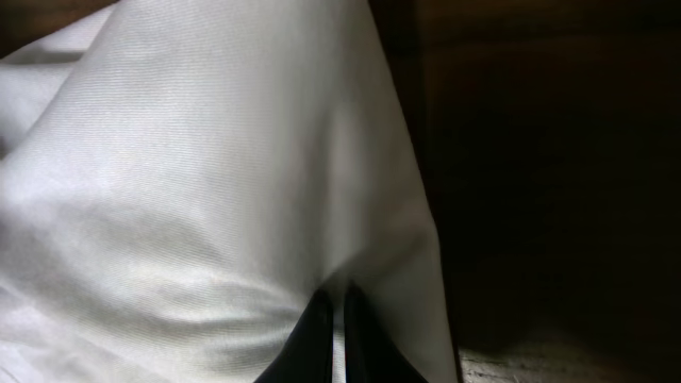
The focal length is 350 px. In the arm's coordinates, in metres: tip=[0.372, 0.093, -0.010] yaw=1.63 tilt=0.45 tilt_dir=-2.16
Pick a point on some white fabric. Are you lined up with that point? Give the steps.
White fabric: pixel (211, 187)
Where the gripper would land: (336, 316)
Error right in the picture ≈ -0.036 m
Error up in the picture ≈ 0.034 m
Picture right, in the arm's axes = (cos(yaw), sin(yaw)) = (cos(1.63), sin(1.63)) = (-0.059, 0.998)
Picture up, in the arm's axes = (-sin(yaw), cos(yaw)) = (-0.998, -0.059)
Move = error right × picture right + error up × picture up = -0.036 × (-0.059, 0.998) + 0.034 × (-0.998, -0.059) = (-0.032, -0.038) m
New position = tip + move = (0.372, 0.093) + (-0.032, -0.038) = (0.340, 0.055) m
Length of the move = √((-0.032)² + (-0.038)²) = 0.050 m
Lined up (within 0.02 m)? 0.050 ≥ 0.02, so no
